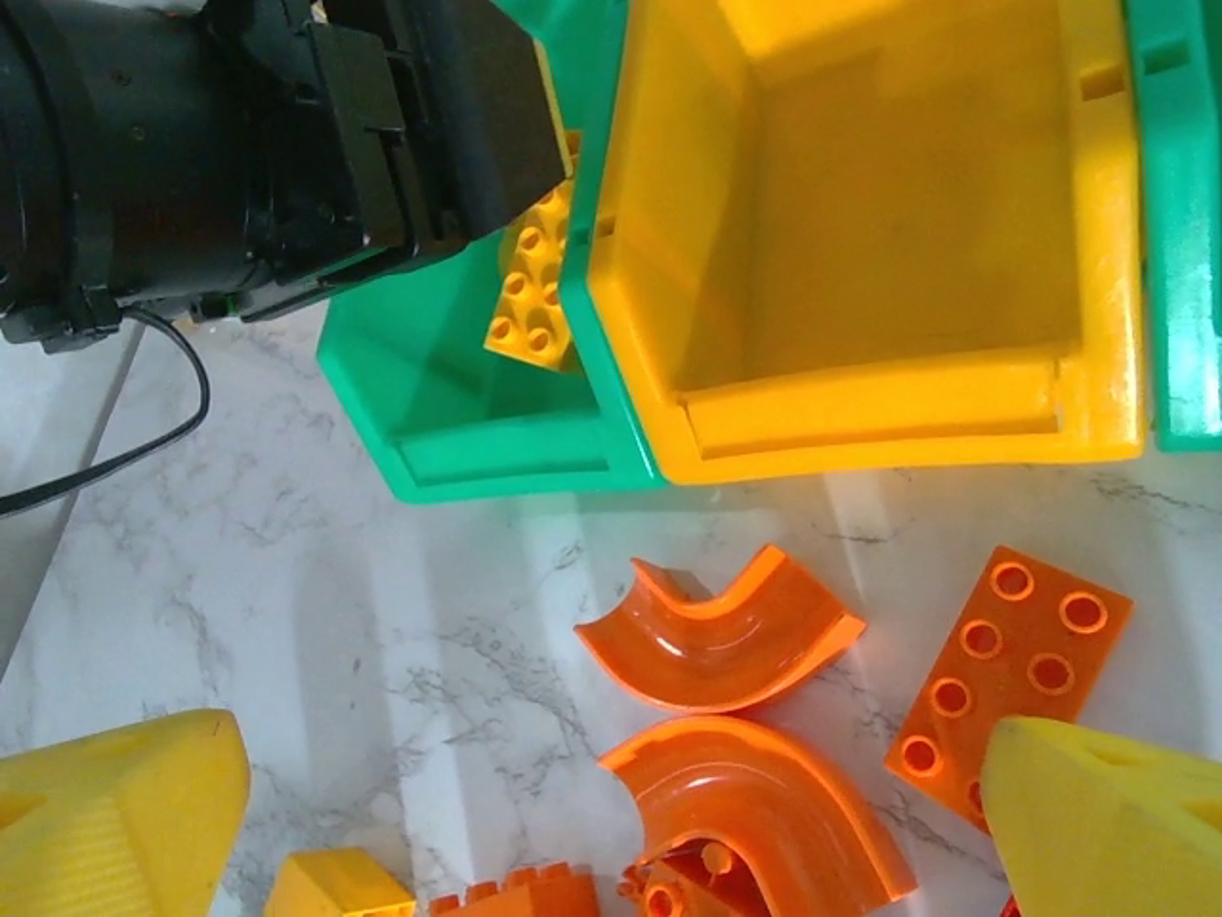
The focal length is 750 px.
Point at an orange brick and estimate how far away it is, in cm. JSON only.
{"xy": [1037, 631], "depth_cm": 17.7}
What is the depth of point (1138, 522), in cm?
18.2
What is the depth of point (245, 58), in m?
0.151
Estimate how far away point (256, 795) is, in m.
0.332
